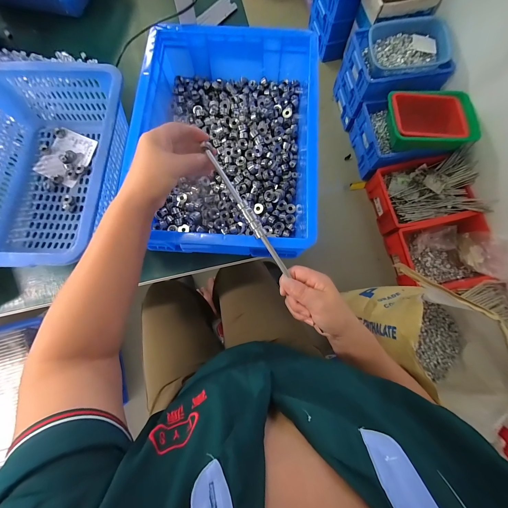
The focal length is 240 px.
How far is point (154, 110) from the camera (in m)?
0.395
